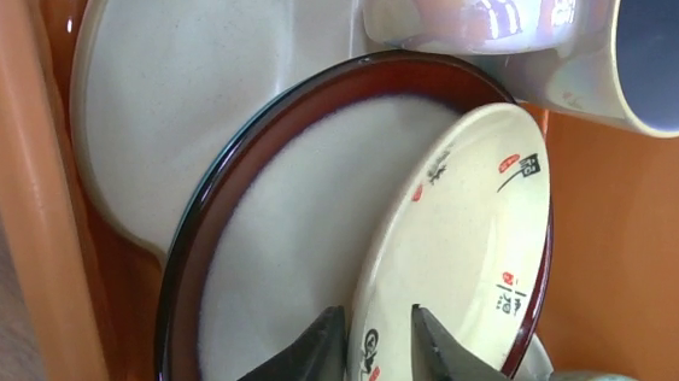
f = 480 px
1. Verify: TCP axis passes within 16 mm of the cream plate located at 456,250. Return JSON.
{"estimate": false}
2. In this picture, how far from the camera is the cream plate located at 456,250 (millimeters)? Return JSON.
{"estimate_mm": 197}
